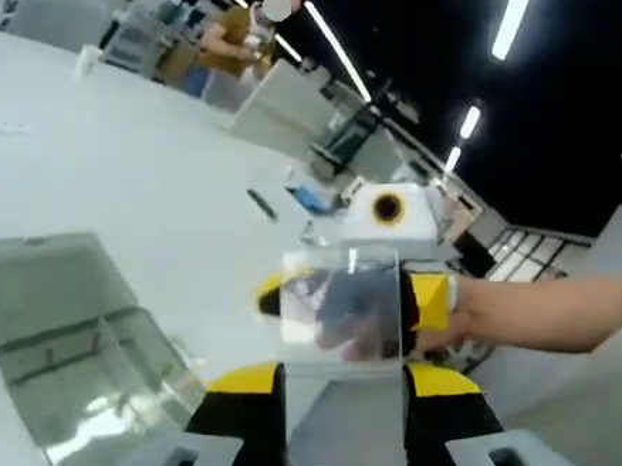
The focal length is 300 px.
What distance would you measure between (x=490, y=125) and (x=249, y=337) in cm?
482.5

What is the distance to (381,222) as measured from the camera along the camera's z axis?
23.3cm

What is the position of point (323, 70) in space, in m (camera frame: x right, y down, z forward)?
(0.168, -2.966, 4.956)

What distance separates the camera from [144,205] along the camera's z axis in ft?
1.44

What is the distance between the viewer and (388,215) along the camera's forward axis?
23.3 centimetres

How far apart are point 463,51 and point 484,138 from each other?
1.87 m

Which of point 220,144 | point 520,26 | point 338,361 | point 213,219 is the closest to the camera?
point 338,361

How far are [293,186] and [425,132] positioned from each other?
523.6 centimetres

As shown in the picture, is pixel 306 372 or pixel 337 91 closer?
pixel 306 372

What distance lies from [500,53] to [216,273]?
2.97 meters

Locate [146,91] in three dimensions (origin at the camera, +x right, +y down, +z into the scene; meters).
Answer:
(-0.579, -0.486, 0.855)

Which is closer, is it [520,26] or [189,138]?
[189,138]

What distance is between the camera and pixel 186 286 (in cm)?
38.0

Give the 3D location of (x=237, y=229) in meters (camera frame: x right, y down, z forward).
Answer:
(-0.148, -0.007, 0.601)

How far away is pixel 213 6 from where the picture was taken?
3.63 meters

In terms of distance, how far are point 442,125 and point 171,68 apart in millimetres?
4724

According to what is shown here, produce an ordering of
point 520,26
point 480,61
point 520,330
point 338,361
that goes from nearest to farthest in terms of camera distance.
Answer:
point 338,361 < point 520,330 < point 520,26 < point 480,61

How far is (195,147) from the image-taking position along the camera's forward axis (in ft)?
2.57

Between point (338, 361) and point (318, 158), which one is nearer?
point (338, 361)

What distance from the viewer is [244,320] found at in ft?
1.34

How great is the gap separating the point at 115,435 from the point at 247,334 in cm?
23.8

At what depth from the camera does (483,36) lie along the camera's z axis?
239.3cm

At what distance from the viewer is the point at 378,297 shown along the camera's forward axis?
116 mm
